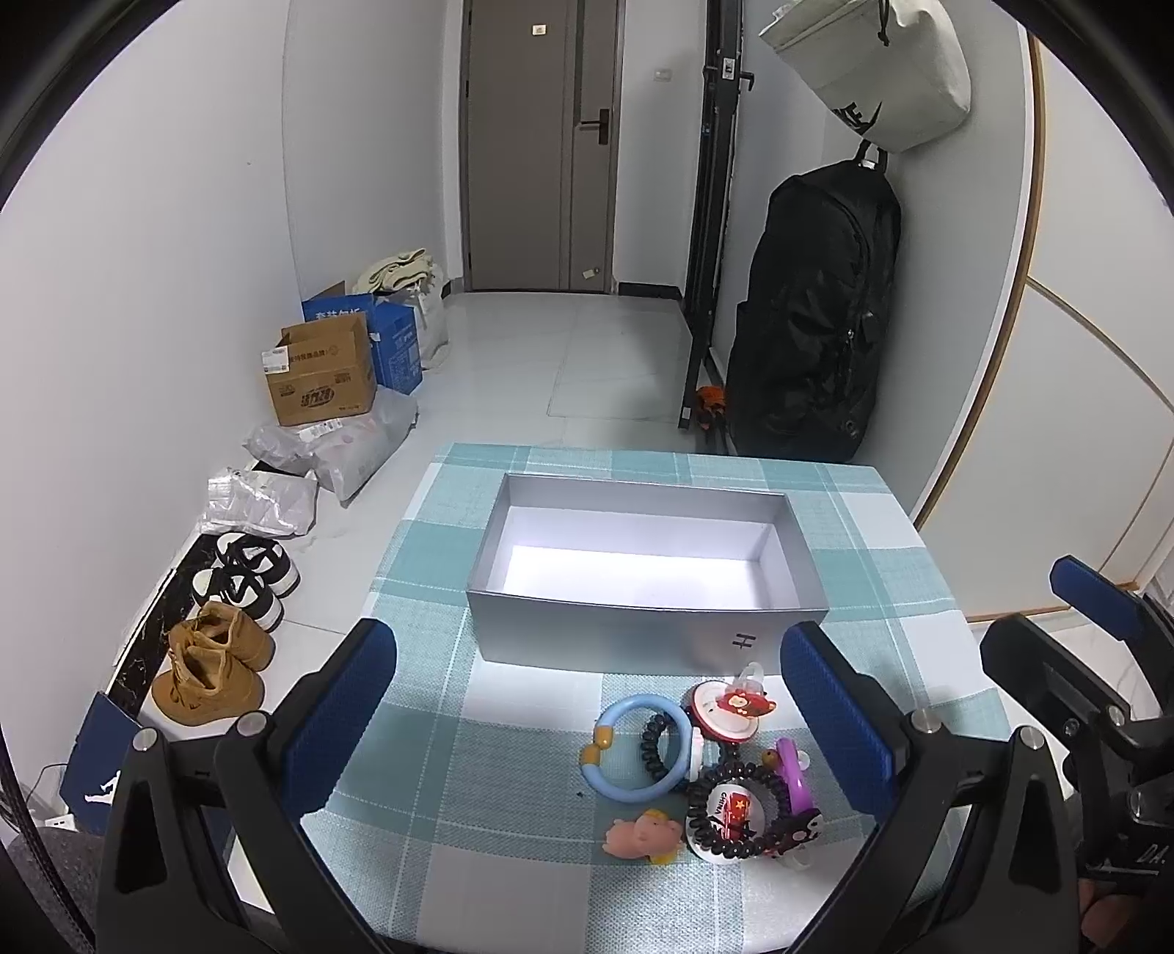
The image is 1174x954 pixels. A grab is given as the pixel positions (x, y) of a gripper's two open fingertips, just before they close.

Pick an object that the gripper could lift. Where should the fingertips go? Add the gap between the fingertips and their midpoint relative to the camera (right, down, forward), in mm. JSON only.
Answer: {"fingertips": [[460, 567], [525, 575]], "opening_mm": 39, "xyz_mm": [-54, 41, 258]}

